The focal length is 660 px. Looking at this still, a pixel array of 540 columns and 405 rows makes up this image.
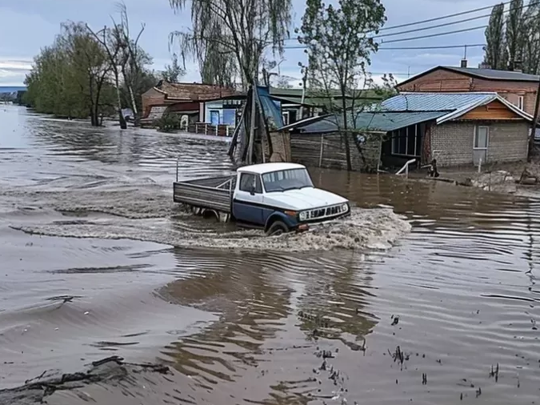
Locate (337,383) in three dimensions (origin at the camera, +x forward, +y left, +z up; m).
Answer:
(6.78, -0.70, -1.88)

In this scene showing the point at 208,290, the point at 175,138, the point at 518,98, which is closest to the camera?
the point at 208,290

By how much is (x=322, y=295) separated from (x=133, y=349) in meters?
3.44

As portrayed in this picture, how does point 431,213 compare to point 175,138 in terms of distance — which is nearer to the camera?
point 431,213

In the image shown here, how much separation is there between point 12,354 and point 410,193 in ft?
59.1

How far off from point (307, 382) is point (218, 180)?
40.7ft

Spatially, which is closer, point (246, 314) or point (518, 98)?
point (246, 314)

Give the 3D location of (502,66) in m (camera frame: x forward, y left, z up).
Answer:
(69.40, -25.10, 14.62)

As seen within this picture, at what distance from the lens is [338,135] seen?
33.6 m

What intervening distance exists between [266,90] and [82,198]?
15878mm

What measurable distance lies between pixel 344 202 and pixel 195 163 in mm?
21547

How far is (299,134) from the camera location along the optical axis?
3569 centimetres

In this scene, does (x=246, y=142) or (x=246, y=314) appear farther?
(x=246, y=142)

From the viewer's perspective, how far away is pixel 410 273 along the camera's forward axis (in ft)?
37.5

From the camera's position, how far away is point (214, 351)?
25.4ft

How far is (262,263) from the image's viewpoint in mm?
12393

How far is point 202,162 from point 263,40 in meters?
7.77

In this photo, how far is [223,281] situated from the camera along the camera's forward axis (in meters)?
11.1

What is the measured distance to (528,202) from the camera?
21.2 metres

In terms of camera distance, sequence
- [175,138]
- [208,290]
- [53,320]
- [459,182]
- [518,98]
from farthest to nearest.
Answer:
[175,138]
[518,98]
[459,182]
[208,290]
[53,320]

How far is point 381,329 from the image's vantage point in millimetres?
8425

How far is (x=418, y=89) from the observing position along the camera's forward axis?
5126cm

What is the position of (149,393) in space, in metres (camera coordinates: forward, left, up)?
(6.47, 1.16, -1.85)
